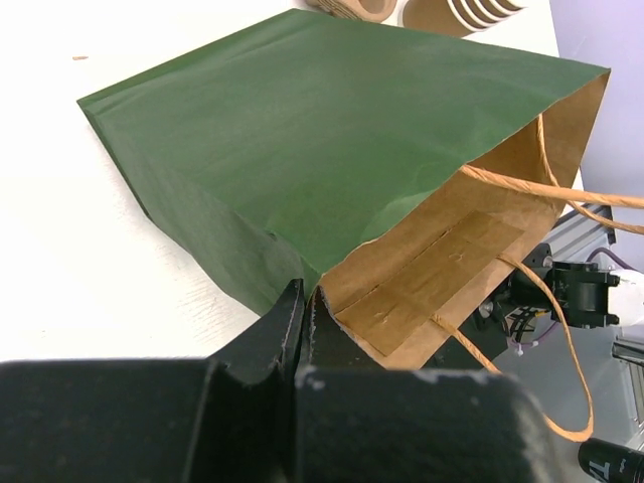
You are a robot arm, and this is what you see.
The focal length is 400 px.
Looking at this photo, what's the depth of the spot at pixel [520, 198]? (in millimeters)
285 mm
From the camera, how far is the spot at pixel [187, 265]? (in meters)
0.374 m
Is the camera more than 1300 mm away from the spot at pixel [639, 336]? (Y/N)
N
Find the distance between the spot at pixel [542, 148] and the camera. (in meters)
0.245 m
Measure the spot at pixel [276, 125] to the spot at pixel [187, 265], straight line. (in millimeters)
221 mm
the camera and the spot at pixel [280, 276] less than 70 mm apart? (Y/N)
N
